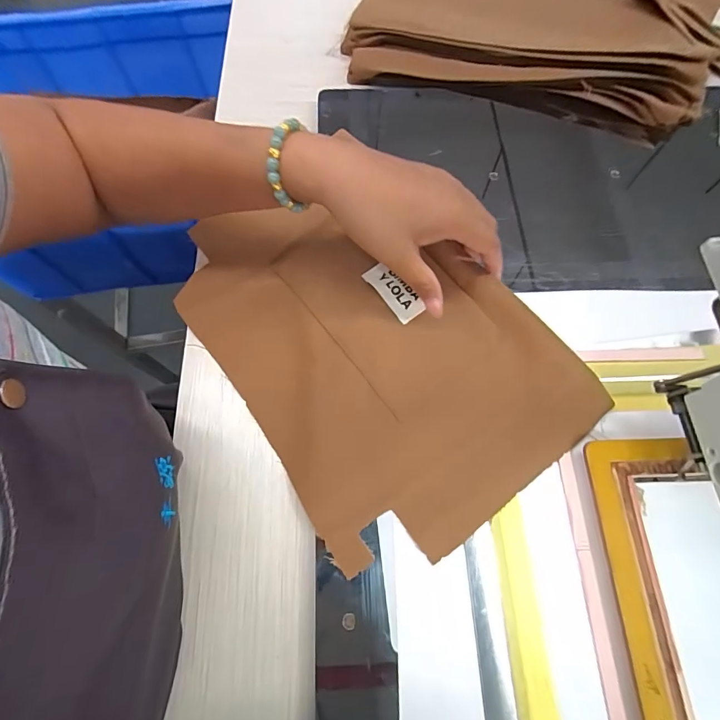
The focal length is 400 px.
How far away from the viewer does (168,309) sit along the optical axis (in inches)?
26.33

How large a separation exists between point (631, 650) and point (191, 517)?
0.295 m

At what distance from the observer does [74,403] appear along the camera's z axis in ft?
0.605

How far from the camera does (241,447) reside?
309 mm

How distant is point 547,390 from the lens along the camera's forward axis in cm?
29.6

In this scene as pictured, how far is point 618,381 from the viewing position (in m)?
0.318

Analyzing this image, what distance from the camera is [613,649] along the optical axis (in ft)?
0.807

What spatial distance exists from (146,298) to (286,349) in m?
0.452

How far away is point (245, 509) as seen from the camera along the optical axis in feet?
0.960

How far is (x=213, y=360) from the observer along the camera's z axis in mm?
333

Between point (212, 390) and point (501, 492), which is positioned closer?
point (501, 492)

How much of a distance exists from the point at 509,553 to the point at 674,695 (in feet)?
0.355

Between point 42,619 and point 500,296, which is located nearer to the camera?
point 42,619

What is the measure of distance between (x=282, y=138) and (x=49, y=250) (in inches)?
18.59

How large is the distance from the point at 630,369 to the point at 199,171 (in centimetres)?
35.8

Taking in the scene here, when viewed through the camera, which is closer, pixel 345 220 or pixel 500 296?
pixel 345 220

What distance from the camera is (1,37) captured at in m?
0.585

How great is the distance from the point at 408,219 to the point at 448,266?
75 mm

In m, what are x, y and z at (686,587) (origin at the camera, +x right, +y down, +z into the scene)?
(0.223, 0.155, 0.274)

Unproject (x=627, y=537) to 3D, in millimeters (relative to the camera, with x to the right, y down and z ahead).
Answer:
(176, 116, 264)

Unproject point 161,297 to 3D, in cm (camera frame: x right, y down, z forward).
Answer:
(-32.6, -10.3, 65.8)
